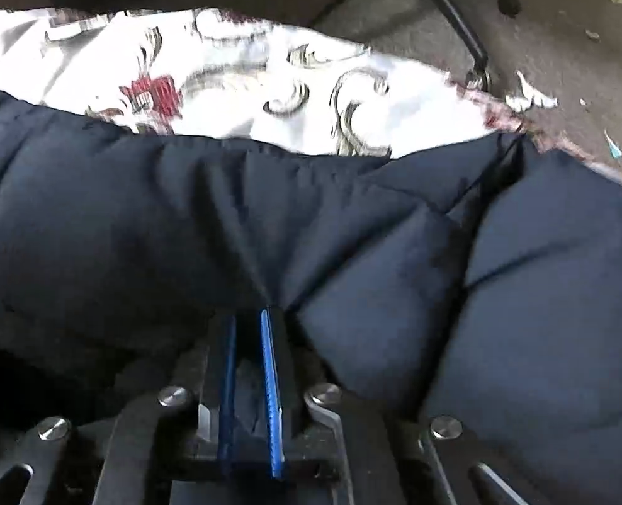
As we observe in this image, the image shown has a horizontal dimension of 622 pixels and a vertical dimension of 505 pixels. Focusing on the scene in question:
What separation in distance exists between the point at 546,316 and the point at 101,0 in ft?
4.67

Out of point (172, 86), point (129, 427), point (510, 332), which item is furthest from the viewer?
point (172, 86)

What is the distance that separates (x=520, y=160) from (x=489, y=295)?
4.9cm

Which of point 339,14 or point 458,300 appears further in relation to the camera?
point 339,14

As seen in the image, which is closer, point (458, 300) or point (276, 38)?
point (458, 300)

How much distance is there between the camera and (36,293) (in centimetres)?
12.2

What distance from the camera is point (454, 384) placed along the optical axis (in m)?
0.11

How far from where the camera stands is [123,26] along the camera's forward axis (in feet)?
0.71

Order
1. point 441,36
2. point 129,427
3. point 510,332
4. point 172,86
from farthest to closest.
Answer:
point 441,36 → point 172,86 → point 510,332 → point 129,427

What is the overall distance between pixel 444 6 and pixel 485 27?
23.0 cm

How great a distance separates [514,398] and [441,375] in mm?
25

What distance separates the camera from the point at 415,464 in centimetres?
7.3

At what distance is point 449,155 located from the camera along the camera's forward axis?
0.406 feet

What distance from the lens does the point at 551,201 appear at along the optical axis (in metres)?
0.11

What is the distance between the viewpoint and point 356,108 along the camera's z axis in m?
0.19

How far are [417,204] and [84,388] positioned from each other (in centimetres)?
14.0

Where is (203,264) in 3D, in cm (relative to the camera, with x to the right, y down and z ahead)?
(-3.5, 0.4, 12.3)

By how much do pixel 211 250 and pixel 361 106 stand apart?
11.9cm

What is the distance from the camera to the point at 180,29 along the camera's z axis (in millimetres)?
210

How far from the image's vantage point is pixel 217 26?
21.3cm

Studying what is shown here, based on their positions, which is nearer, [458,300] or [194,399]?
[194,399]

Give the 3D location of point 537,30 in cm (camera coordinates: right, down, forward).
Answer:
(65.0, -57.3, 79.6)

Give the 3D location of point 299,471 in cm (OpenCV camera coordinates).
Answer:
(-0.1, 4.6, 7.2)
